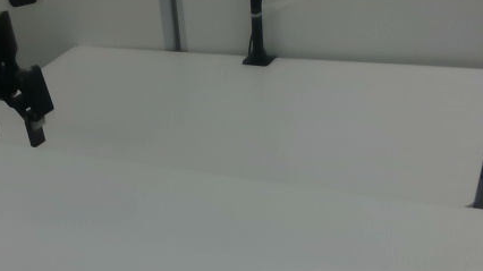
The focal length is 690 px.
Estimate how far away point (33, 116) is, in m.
0.834
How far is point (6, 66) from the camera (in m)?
0.819
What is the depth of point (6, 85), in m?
0.834
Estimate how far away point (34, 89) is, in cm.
81.8
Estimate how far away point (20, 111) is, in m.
0.843
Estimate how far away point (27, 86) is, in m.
0.811
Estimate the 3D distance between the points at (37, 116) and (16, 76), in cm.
5.3
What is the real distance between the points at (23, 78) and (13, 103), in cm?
4.2
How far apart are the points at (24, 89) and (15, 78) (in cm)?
2.2
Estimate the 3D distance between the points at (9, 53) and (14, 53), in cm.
0.9
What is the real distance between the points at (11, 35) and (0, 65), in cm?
3.8
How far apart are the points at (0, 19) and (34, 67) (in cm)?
6.6
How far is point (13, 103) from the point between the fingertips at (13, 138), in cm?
7.6
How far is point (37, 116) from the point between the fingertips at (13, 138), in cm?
8.7
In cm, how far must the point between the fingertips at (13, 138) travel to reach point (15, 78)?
10.0
